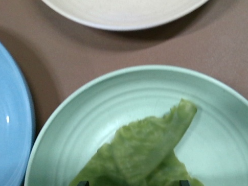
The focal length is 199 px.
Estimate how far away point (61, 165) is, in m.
0.163
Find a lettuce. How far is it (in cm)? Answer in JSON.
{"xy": [136, 180], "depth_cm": 14.9}
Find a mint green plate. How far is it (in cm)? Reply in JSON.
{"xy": [238, 129], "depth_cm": 15.0}
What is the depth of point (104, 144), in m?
0.160
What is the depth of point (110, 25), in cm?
15.1
